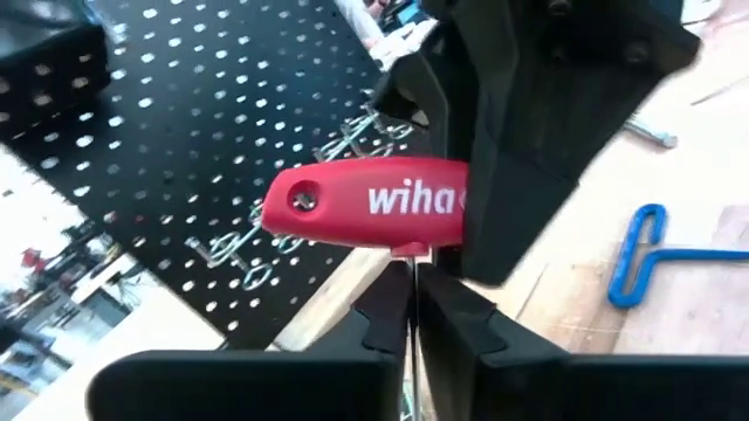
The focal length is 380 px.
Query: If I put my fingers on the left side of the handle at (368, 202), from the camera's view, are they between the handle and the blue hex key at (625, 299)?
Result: no
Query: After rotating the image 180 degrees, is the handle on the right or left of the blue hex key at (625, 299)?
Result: right
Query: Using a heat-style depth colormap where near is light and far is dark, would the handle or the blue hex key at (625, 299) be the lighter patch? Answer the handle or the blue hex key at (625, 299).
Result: the handle
